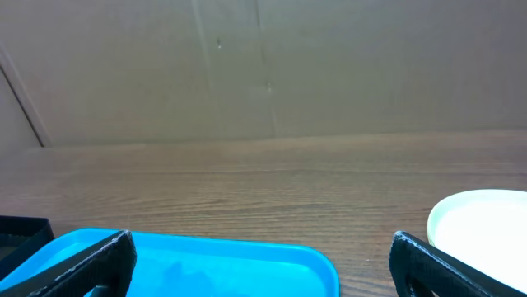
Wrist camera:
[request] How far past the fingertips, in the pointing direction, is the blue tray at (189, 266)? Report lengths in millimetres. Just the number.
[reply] 166
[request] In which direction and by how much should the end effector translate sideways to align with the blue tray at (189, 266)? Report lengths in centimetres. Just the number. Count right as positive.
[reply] -8.9
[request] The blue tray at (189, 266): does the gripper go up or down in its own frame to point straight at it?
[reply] down
